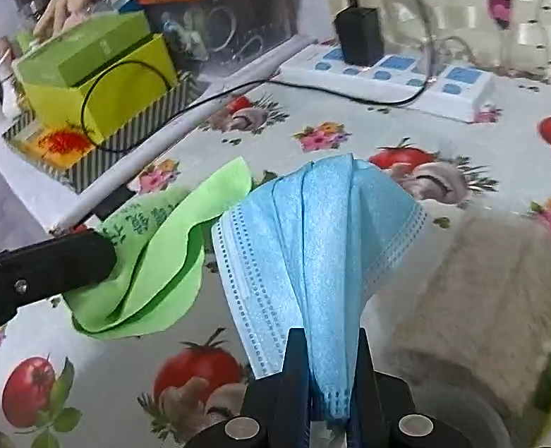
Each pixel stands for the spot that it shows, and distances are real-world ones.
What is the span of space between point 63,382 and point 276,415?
0.296 metres

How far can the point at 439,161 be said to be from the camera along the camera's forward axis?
1.220 ft

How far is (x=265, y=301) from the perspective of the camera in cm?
11.3

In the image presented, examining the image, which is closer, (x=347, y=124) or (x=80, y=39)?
(x=347, y=124)

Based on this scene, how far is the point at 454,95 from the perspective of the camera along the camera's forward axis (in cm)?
40.0

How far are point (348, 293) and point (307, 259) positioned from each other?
0.044 feet

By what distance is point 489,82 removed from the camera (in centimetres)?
41.2

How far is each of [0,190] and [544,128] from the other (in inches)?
47.95

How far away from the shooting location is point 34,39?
698 millimetres

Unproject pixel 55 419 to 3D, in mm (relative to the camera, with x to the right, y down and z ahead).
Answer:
(-175, 149, 282)

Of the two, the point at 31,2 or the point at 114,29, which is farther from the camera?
the point at 31,2

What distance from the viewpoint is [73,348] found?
12.89 inches

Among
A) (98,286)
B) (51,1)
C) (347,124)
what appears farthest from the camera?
(51,1)

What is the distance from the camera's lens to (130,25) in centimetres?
52.6

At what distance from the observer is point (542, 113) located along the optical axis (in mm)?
391

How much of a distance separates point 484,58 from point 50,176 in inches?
23.55

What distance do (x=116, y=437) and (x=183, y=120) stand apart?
1.325 ft

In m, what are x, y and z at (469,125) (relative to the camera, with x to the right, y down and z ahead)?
(0.196, -0.102, 0.403)

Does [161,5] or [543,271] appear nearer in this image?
[543,271]

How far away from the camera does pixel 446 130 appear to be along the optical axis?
1.327 ft

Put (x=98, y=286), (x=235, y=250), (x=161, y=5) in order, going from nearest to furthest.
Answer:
1. (x=235, y=250)
2. (x=98, y=286)
3. (x=161, y=5)

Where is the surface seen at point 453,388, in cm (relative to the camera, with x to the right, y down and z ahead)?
(7.9, 7.5, 17.5)

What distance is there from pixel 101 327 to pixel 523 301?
0.195 m
